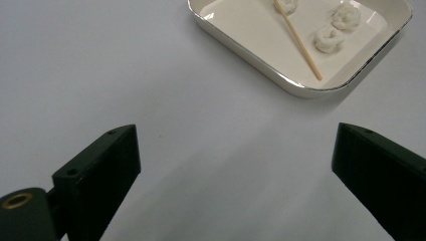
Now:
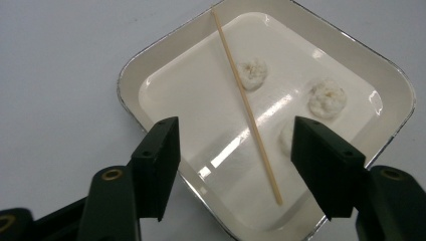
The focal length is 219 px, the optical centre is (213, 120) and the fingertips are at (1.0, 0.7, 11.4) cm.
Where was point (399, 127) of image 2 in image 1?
[403, 24]
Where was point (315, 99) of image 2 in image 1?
[338, 16]
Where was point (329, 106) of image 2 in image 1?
[349, 18]
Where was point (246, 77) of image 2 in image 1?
[284, 2]
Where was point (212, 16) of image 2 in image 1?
out of view
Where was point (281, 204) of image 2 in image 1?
[321, 79]
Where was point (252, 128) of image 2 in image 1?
[293, 35]
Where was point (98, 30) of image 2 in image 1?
out of view
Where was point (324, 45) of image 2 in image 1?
out of view
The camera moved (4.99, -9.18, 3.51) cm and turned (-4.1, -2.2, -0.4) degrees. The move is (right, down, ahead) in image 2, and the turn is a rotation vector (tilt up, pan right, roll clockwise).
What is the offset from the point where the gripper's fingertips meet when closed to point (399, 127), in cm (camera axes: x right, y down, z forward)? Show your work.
Match in image 1: (403, 24)
Lens distortion: small
Without the rotation = (403, 24) rotated by (4.1, 2.2, 0.4) degrees = (426, 2)
Disparity in y = 2 - 127 = -125 px
Pixels from centre = 2 - 120 = -118 px
Depth = (focal length × move down - pixels from centre × move ahead) / disparity = (219 × (-9.18) - (-118) × 3.51) / (-125) = (-2010.42 - (-414.18)) / (-125) = -1596.24 / (-125) = 12.8 cm
Right of the camera = (x - centre x) × depth / focal length = (399 - 213) × 12.8 / 219 = 10.9 cm
Down from the camera = (y - centre y) × depth / focal length = (127 - 120) × 12.8 / 219 = 0.4 cm
Offset = (right, down, depth) - fingertips = (10.9, 0.4, 12.8) - (1.0, 0.7, 11.4) = (9.9, -0.3, 1.4) cm
If I closed now, would that point be between the fingertips? no
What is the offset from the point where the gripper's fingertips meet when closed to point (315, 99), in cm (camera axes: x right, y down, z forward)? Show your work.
Match in image 1: (338, 16)
Lens distortion: small
Without the rotation = (338, 16) rotated by (4.1, 2.2, 0.4) degrees = (355, -6)
Disparity in y = -6 - 99 = -105 px
Pixels from centre = -6 - 120 = -126 px
Depth = (focal length × move down - pixels from centre × move ahead) / disparity = (219 × (-9.18) - (-126) × 3.51) / (-105) = (-2010.42 - (-442.26)) / (-105) = -1568.16 / (-105) = 14.9 cm
Right of the camera = (x - centre x) × depth / focal length = (315 - 213) × 14.9 / 219 = 6.9 cm
Down from the camera = (y - centre y) × depth / focal length = (99 - 120) × 14.9 / 219 = -1.4 cm
Offset = (right, down, depth) - fingertips = (6.9, -1.4, 14.9) - (1.0, 0.7, 11.4) = (5.9, -2.1, 3.5) cm
If I closed now, would that point be between the fingertips? no
